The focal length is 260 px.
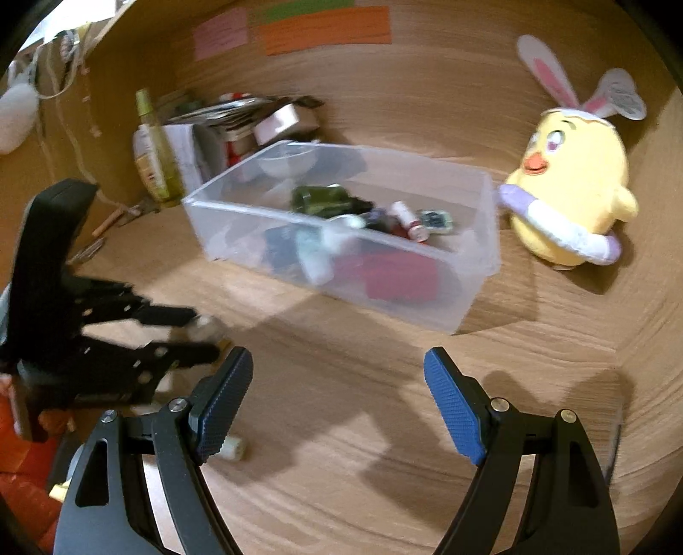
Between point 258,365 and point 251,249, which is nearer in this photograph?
point 258,365

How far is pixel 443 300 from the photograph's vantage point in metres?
0.162

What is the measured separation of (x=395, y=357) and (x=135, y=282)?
299mm

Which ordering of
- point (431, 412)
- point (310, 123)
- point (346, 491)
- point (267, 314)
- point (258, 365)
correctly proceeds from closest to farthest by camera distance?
1. point (346, 491)
2. point (431, 412)
3. point (258, 365)
4. point (267, 314)
5. point (310, 123)

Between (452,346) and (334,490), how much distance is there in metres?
0.128

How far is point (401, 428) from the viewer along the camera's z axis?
140 mm

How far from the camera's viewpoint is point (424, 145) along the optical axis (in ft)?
1.078

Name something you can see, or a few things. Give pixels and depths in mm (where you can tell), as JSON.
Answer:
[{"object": "yellow chick plush", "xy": [567, 200]}, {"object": "jar", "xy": [205, 327], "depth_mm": 190}, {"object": "yellow bottle", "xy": [153, 150], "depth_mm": 302}]

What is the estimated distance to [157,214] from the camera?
14.54 inches

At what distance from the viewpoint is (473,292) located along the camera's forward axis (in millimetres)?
145

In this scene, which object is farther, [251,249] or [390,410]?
[251,249]

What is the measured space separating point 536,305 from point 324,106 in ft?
1.281

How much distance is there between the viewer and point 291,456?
0.430 feet

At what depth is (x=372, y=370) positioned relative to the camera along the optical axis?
6.71 inches

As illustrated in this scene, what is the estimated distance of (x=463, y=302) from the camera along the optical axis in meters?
0.155

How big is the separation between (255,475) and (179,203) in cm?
42.5

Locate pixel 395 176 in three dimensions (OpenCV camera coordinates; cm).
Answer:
(6.5, -11.9, 27.3)

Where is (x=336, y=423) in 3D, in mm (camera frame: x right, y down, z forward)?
(0, 86, 146)
